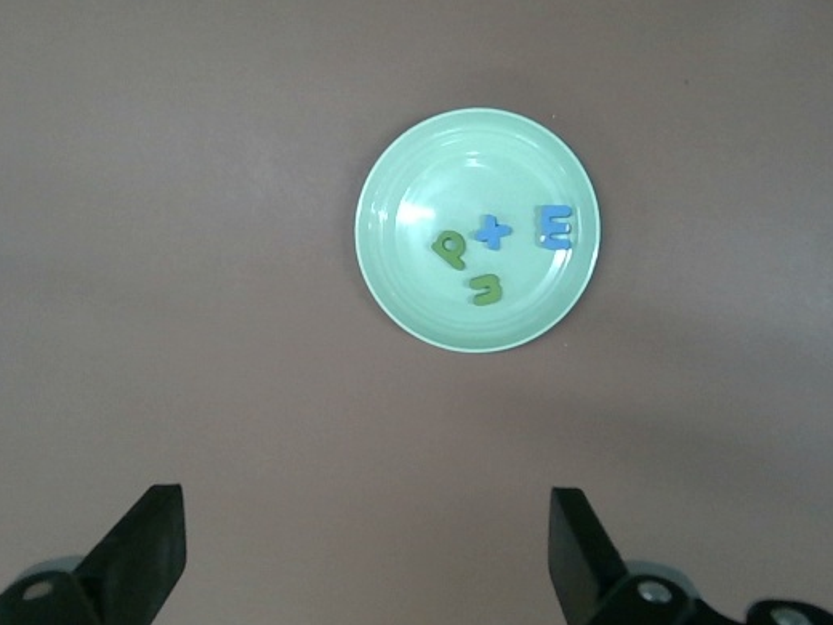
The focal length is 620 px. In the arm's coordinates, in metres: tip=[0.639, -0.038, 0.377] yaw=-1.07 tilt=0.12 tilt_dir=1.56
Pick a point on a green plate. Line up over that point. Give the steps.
Green plate: pixel (470, 167)
Spot straight below the gripper: (438, 349)
Gap right in the image ≈ 0.028 m
Gap up in the image ≈ 0.152 m
Image right, in the arm's axes = (cos(yaw), sin(yaw)) = (cos(-1.07), sin(-1.07)) = (0.480, -0.877)
Image up, in the arm's axes = (-sin(yaw), cos(yaw)) = (0.877, 0.480)
Move = gap right * image right + gap up * image up = 0.028 * (0.480, -0.877) + 0.152 * (0.877, 0.480) = (0.147, 0.048) m
Target = tip + move = (0.639, -0.038) + (0.147, 0.048) = (0.786, 0.010) m
Length of the move = sqrt(0.147^2 + 0.048^2) = 0.155 m
Lined up to begin with (within 0.02 m)? 0.155 >= 0.02, so no
